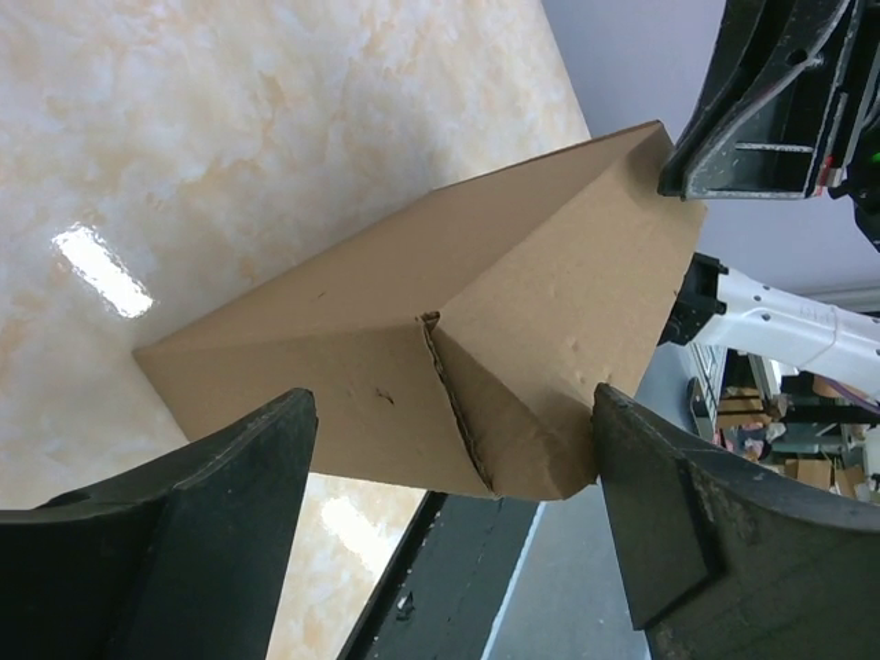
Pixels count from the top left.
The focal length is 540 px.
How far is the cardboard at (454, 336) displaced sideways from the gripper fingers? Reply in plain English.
My estimate is 1mm right.
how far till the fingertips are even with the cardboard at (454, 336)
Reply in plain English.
7mm or so.
